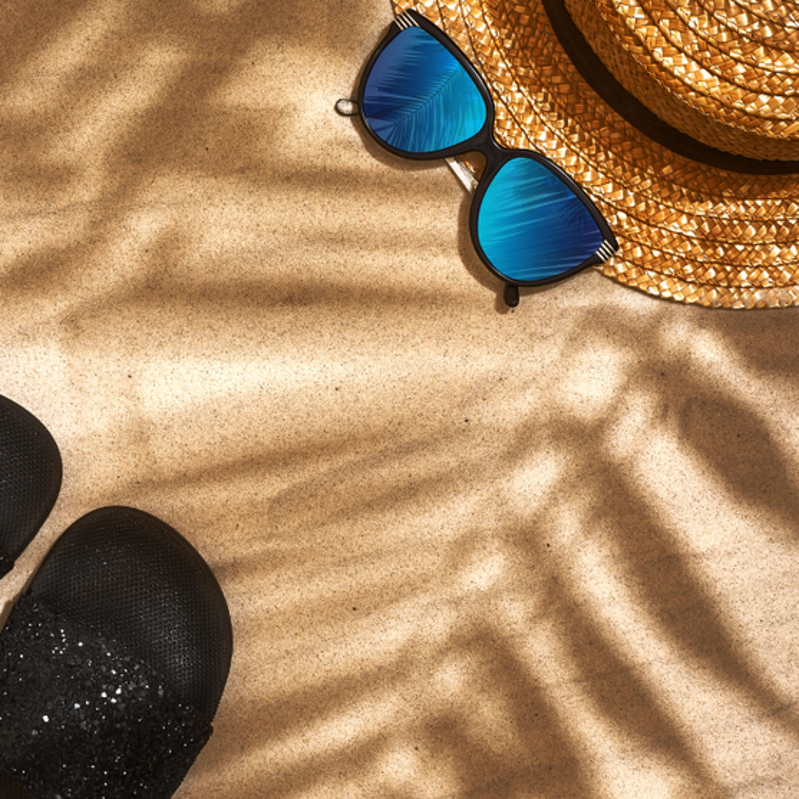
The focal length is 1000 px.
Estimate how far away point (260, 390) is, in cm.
48.8
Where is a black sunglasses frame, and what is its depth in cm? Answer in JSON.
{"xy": [484, 149], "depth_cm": 45.8}
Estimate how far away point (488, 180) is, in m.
0.460
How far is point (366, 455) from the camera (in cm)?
49.1
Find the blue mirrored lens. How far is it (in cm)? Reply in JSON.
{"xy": [534, 224], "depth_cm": 45.6}
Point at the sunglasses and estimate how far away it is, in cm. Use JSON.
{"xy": [459, 124], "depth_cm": 45.7}
